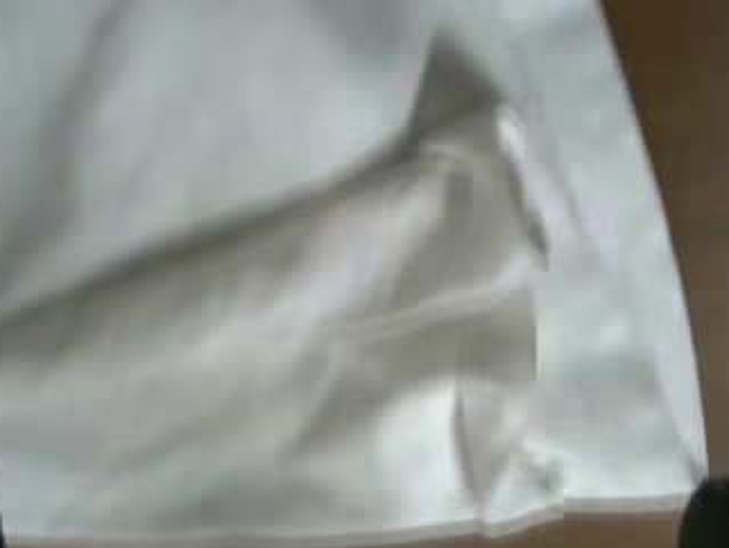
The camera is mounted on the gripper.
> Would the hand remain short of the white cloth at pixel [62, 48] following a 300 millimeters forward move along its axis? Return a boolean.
false
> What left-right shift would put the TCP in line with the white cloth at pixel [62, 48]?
left 3.2 inches
